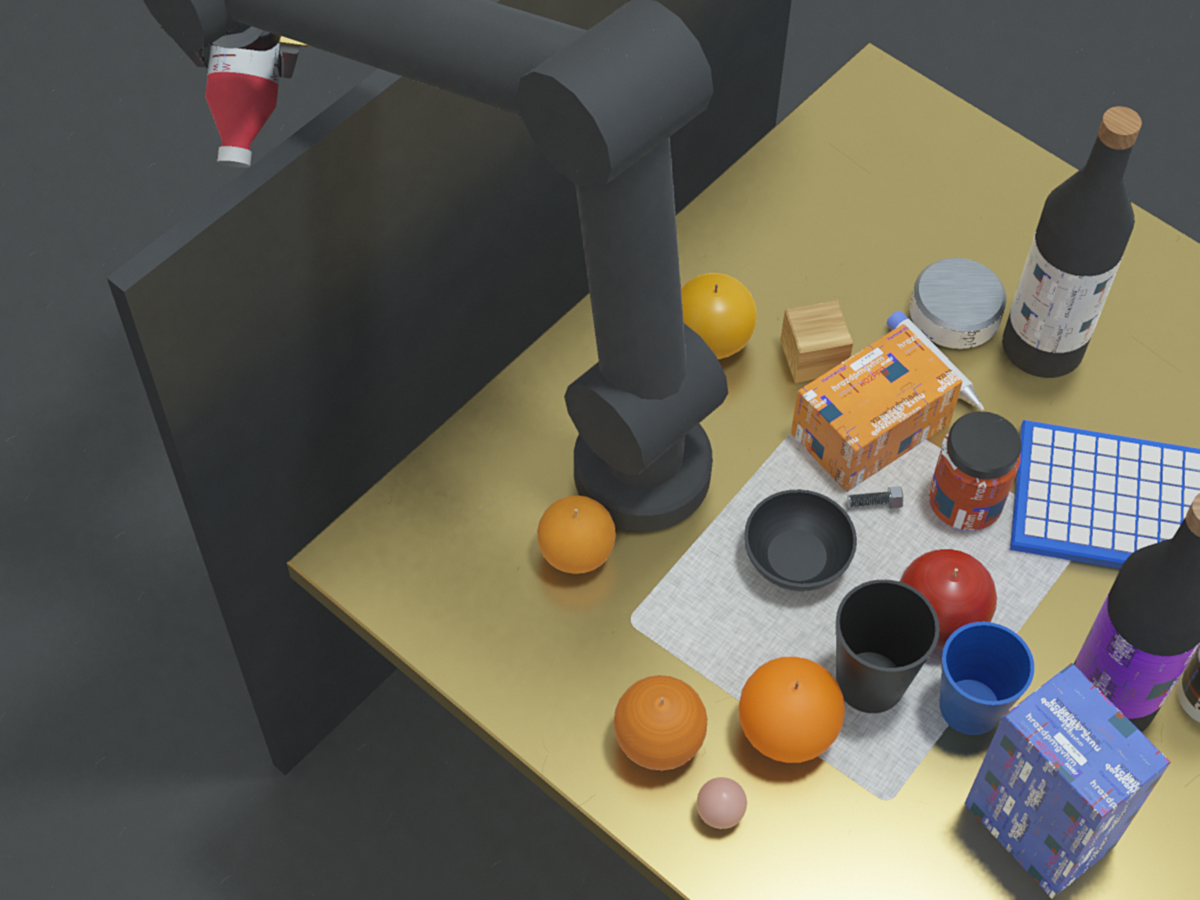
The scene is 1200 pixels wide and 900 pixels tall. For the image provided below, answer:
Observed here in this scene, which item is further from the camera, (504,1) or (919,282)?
(919,282)

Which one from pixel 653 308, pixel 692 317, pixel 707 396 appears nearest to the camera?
pixel 653 308

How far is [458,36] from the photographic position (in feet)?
4.335

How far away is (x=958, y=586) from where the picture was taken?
1.522 meters

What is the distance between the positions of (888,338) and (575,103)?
50.9cm

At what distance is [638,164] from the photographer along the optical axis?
131.2 cm

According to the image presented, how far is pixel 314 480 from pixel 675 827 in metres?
0.530

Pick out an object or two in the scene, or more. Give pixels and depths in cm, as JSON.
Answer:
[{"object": "ball", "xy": [721, 802], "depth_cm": 146.0}, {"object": "cup", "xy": [983, 675], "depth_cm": 154.6}]

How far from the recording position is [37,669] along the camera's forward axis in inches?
88.05

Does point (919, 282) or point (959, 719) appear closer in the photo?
point (959, 719)

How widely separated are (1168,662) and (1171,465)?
0.290 metres

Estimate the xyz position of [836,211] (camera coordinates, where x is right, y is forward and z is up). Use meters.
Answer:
(0.229, 1.828, 0.230)

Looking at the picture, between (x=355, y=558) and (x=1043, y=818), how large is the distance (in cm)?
60.7

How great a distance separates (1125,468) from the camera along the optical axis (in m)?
1.652

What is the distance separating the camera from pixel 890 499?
1.637 meters

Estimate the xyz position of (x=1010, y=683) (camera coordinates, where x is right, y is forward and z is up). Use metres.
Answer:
(0.329, 1.518, -0.187)

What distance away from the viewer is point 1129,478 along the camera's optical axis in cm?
165.0

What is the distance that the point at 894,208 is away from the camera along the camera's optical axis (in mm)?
1831
